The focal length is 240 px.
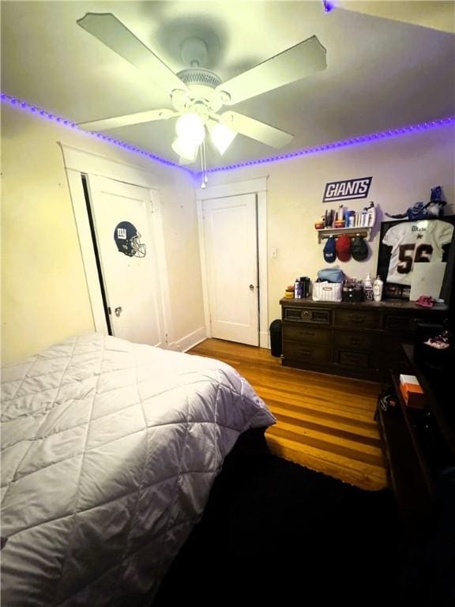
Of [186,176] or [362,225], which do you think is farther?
[186,176]

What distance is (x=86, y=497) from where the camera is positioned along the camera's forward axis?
30.5 inches

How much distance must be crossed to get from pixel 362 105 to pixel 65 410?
277cm

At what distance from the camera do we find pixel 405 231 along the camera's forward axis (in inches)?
96.6

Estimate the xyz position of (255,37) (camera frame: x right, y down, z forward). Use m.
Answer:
(0.14, -1.31, 1.20)

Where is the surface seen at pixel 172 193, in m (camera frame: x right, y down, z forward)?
(-0.68, -1.37, 3.04)

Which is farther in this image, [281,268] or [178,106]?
[281,268]

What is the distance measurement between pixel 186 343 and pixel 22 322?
197 centimetres

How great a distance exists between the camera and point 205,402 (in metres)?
1.27

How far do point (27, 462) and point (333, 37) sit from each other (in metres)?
2.30

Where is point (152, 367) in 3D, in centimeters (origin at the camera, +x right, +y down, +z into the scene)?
(-46, 40, 150)

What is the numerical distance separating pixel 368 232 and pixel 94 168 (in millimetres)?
2762

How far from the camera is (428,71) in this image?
148cm

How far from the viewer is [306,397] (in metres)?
2.33

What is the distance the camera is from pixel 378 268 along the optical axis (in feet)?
8.64

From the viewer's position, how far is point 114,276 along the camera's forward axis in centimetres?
239

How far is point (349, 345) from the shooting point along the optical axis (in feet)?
8.39

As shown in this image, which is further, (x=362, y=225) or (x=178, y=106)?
(x=362, y=225)

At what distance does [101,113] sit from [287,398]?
111 inches

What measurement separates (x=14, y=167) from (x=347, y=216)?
2922mm

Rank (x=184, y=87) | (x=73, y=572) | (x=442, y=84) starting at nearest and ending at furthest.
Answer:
(x=73, y=572)
(x=184, y=87)
(x=442, y=84)

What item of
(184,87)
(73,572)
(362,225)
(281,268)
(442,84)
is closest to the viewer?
(73,572)

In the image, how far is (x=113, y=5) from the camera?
1030mm
